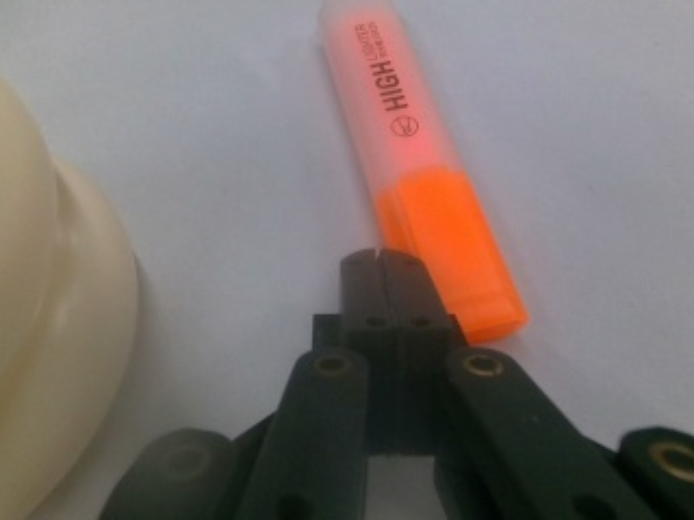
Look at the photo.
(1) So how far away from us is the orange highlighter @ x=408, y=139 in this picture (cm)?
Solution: about 12.6 cm
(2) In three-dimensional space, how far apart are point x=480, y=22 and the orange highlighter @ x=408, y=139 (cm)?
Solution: about 6.6 cm
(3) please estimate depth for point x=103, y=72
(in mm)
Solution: about 162 mm
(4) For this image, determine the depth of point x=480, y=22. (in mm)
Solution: about 160 mm
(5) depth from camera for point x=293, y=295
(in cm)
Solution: about 11.8 cm
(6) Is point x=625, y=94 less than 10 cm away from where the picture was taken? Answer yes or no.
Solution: no
